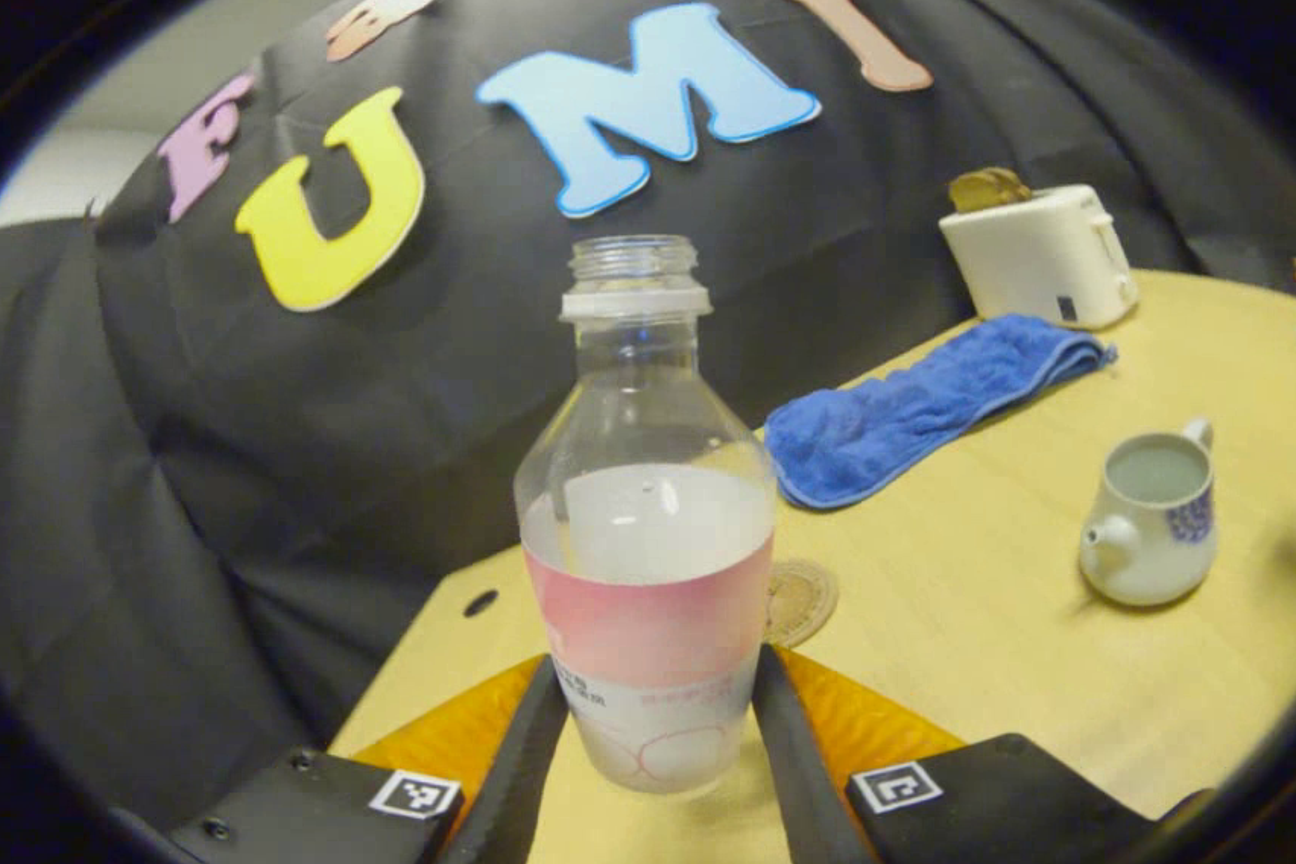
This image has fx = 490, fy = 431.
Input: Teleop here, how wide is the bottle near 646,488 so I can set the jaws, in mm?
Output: About 58mm across.
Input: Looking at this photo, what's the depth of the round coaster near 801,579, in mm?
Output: Roughly 328mm.
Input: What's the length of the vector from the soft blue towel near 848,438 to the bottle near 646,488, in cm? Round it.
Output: It's about 39cm.
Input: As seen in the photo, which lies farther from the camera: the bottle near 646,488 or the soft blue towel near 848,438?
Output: Farther: the soft blue towel
